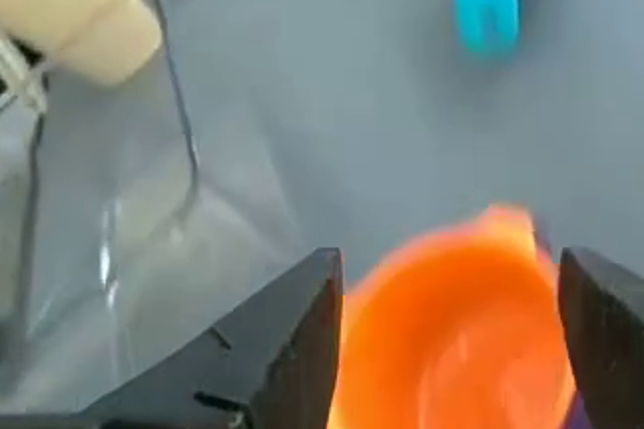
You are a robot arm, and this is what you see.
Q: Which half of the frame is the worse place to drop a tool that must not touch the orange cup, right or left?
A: right
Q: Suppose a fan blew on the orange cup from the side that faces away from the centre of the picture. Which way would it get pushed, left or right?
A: left
